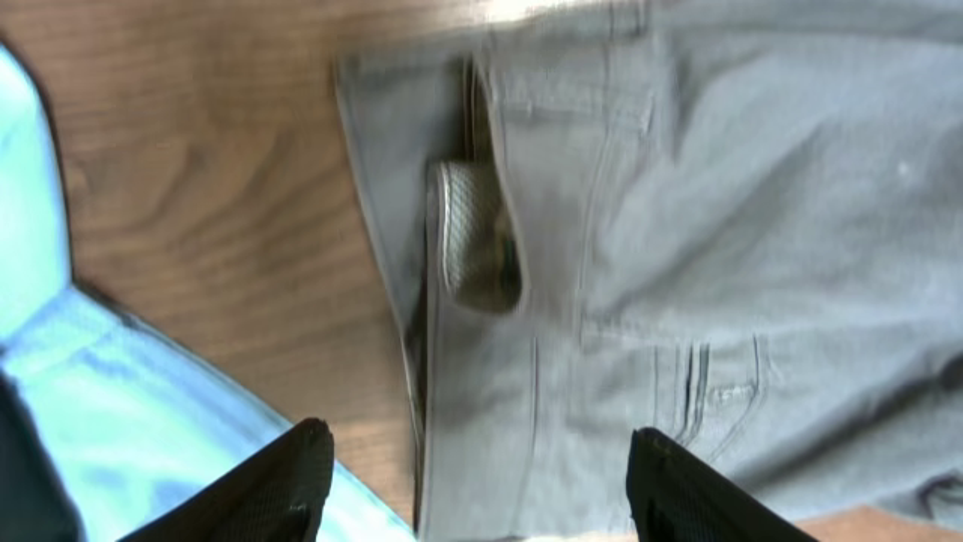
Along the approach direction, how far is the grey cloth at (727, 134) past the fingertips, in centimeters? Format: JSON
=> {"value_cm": 11.1}
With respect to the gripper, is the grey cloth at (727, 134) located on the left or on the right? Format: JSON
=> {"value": "right"}
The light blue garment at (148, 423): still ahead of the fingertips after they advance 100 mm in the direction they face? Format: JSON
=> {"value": false}
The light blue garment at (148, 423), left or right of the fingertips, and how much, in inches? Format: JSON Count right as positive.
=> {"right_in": -5.3}
